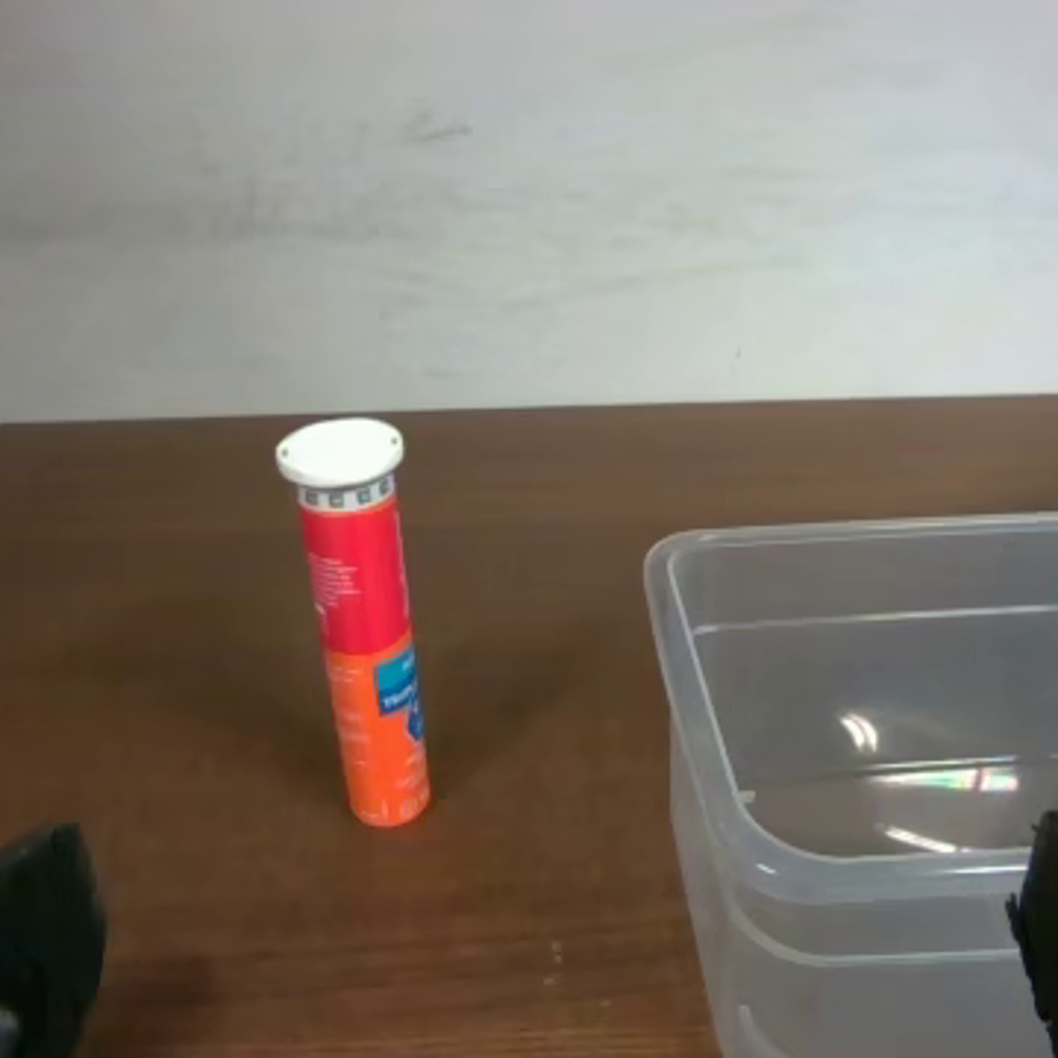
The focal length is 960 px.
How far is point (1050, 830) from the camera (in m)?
0.091
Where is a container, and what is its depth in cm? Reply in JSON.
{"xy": [941, 677], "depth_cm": 32.4}
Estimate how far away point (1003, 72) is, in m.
0.550
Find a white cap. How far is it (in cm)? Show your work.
Position in the image: (336, 454)
Endpoints: (277, 452), (401, 452)
Apparent size = 401 − 277 = 124 px
True size ≈ 3.4 cm
Depth = focal length × true size / apparent size = 960 × 3.4 / 124 = 26.3 cm
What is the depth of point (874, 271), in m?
0.605
